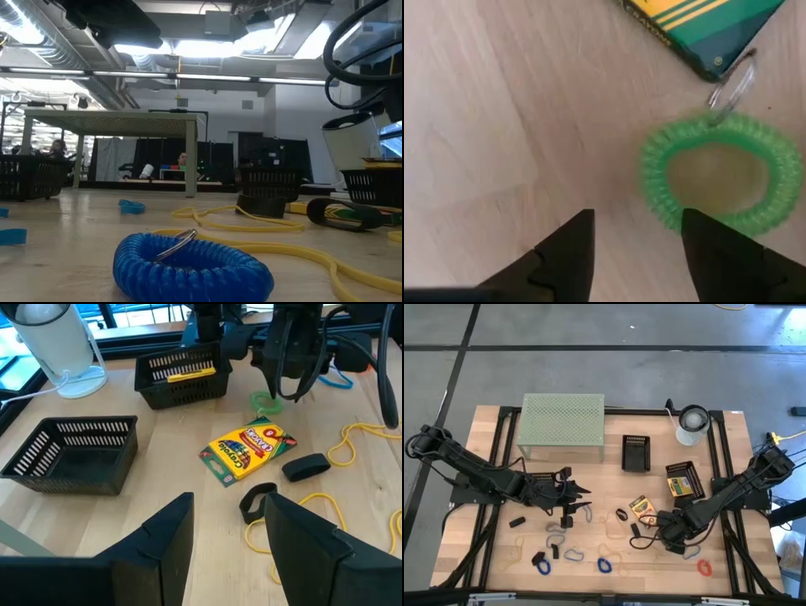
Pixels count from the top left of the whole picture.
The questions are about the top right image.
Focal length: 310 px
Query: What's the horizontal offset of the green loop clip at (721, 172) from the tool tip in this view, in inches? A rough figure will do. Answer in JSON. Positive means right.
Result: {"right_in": 1}
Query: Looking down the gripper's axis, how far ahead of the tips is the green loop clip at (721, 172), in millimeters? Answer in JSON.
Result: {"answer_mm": 9}
